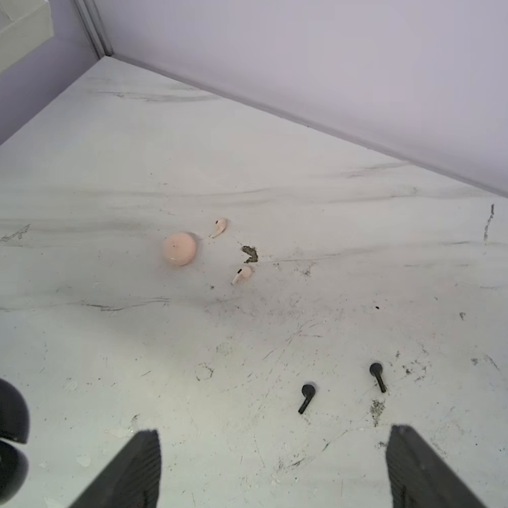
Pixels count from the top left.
> Left/right offset of the closed pink charging case at pixel x=178, y=250 with respect to the end effector?
Left by 0.136 metres
> Tell me whether the jaws would still fall short of the closed pink charging case at pixel x=178, y=250 once pushed 0.6 metres along their axis. Answer yes or no.
No
